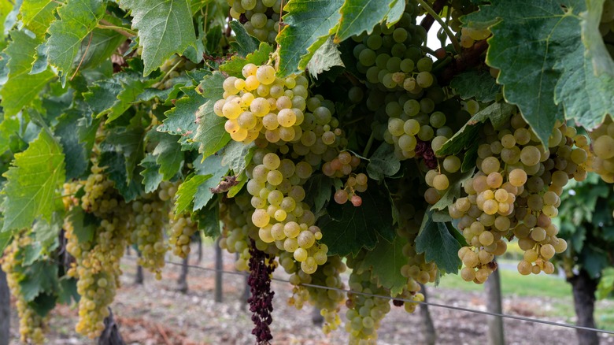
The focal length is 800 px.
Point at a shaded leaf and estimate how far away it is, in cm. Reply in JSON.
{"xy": [359, 224], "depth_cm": 90.8}
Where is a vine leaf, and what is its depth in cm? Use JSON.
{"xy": [584, 89], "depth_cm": 71.6}
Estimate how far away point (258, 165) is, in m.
0.824
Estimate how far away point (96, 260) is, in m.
1.240
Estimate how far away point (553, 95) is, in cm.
72.9
